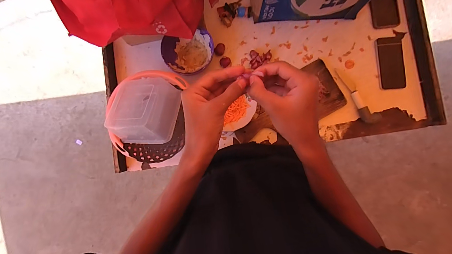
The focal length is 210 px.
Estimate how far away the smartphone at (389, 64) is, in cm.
64.5
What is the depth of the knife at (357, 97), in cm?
63.5
